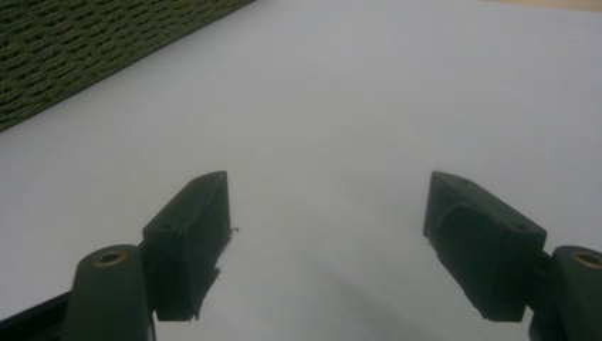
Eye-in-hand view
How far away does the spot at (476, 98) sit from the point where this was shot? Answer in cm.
23.3
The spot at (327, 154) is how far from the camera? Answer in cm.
21.5
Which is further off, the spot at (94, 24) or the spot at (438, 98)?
spot at (94, 24)
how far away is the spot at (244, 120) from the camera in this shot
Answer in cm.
25.4
